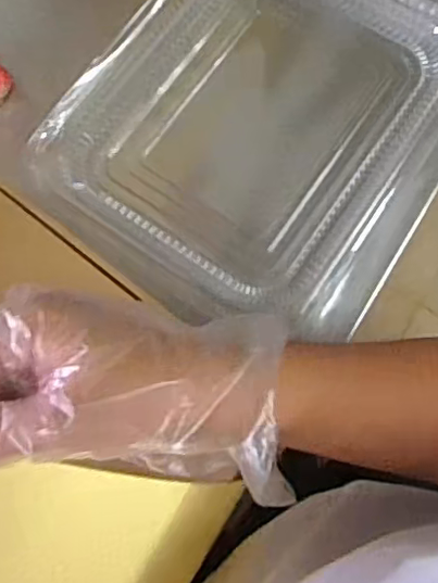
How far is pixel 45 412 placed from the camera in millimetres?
250

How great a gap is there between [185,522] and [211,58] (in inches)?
14.89

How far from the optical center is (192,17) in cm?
53.9

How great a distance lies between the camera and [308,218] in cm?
49.7

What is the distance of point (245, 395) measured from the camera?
0.270 m

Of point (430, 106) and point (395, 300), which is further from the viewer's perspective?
point (395, 300)

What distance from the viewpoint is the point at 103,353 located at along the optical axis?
0.255m

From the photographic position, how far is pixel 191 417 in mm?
262

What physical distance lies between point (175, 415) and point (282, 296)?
0.760ft

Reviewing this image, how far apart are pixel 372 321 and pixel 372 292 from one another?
0.901m

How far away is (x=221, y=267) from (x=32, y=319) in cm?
24.8

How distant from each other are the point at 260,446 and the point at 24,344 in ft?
0.335

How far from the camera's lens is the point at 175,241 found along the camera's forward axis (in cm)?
50.7

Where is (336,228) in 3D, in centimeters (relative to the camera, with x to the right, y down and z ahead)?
(9.3, -5.0, 48.5)

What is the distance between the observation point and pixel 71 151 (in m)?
0.523

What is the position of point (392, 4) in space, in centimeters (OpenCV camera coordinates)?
(15.3, -25.3, 51.5)

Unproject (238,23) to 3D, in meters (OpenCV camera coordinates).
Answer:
(0.017, -0.239, 0.537)

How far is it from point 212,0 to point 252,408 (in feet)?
1.346

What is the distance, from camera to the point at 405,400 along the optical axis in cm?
30.6
